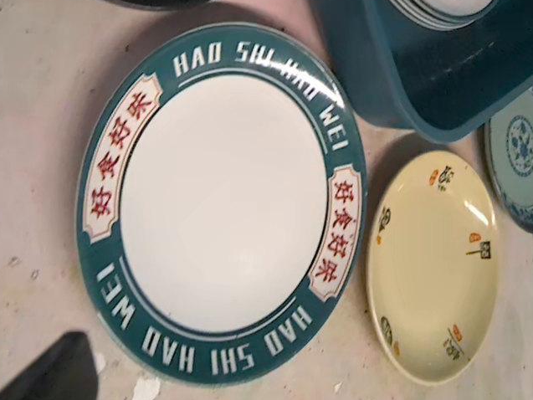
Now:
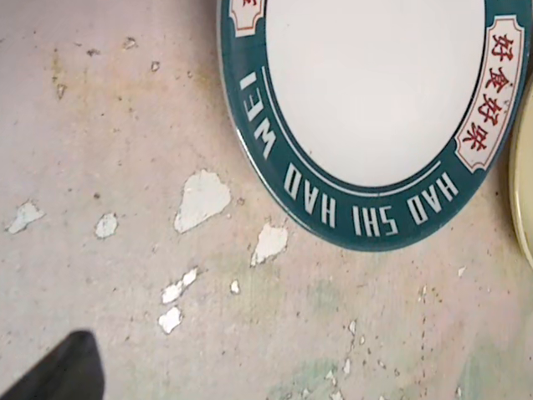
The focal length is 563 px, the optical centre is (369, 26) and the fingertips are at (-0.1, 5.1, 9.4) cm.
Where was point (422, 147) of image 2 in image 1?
[275, 289]
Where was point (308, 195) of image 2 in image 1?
[166, 349]
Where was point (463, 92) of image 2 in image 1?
[312, 236]
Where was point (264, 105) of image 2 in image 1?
[123, 286]
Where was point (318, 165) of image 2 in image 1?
[177, 323]
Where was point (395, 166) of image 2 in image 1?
[249, 310]
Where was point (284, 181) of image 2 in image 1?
[142, 342]
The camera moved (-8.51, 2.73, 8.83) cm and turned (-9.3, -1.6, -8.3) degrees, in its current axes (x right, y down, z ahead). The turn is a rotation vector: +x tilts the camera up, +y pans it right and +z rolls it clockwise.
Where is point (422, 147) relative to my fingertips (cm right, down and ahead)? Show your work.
In image 1: (275, 289)
Lens distortion: small
Without the rotation = (275, 289) rotated by (9.3, 1.6, 8.3) degrees = (268, 170)
Disparity in x = 268 - 422 = -154 px
Pixels from centre = 268 - 369 = -101 px
Depth = (focal length * move right - pixels from centre * move ahead) / disparity = (563 * (-8.51) - (-101) * 8.83) / (-154) = (-4791.13 - (-891.83)) / (-154) = -3899.3 / (-154) = 25.3 cm
Right of the camera ≈ 2.4 cm
Down from the camera ≈ 5.1 cm
Offset = (right, down, depth) - fingertips = (2.4, 5.1, 25.3) - (-0.1, 5.1, 9.4) = (2.5, 0.0, 15.9) cm
Between the fingers? no
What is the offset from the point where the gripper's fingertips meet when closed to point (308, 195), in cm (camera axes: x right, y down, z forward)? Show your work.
In image 1: (166, 349)
Lens distortion: small
Without the rotation = (166, 349) rotated by (9.3, 1.6, 8.3) degrees = (162, 207)
Disparity in x = 162 - 308 = -146 px
Pixels from centre = 162 - 369 = -207 px
Depth = (focal length * move right - pixels from centre * move ahead) / disparity = (563 * (-8.51) - (-207) * 8.83) / (-146) = (-4791.13 - (-1827.81)) / (-146) = -2963.32 / (-146) = 20.3 cm
Right of the camera ≈ -2.2 cm
Down from the camera ≈ 5.6 cm
Offset = (right, down, depth) - fingertips = (-2.2, 5.6, 20.3) - (-0.1, 5.1, 9.4) = (-2.1, 0.5, 10.9) cm
Between the fingers? no
